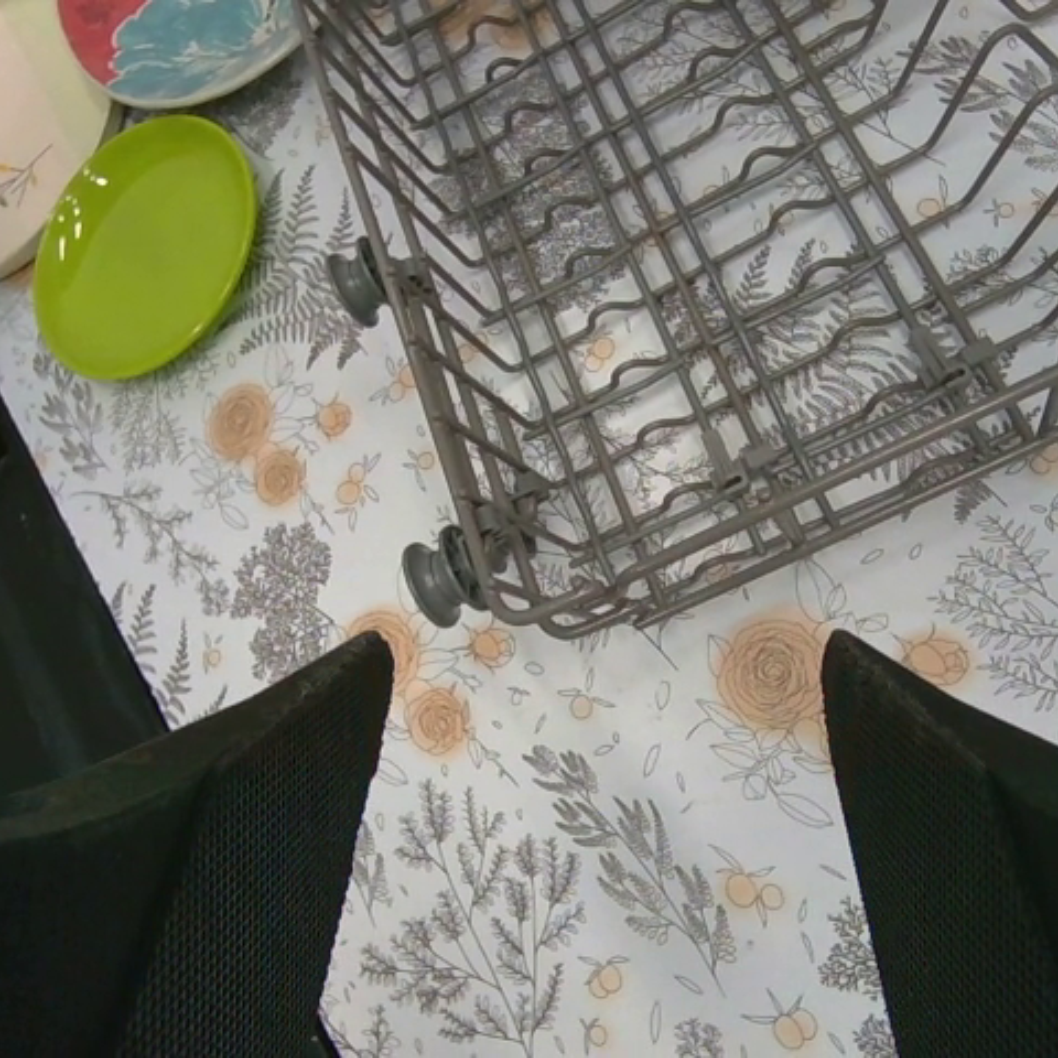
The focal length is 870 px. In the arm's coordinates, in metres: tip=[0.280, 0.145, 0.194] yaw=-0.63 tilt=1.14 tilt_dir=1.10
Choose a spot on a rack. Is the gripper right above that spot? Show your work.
Rack: pixel (787, 265)
Where the gripper would land: (772, 704)
Offset right in the picture: about 0.014 m
Offset up in the picture: about 0.172 m
Picture right, in the arm's axes = (cos(yaw), sin(yaw)) = (cos(-0.63), sin(-0.63)) = (0.808, -0.589)
Picture up, in the arm's axes = (-sin(yaw), cos(yaw)) = (0.589, 0.808)
Move = offset right * picture right + offset up * picture up = 0.014 * (0.808, -0.589) + 0.172 * (0.589, 0.808) = (0.113, 0.131) m
Goal = tip + move = (0.280, 0.145) + (0.113, 0.131) = (0.393, 0.276) m
Length of the move = sqrt(0.113^2 + 0.131^2) = 0.173 m
Lined up (within 0.02 m)? 0.173 >= 0.02, so no
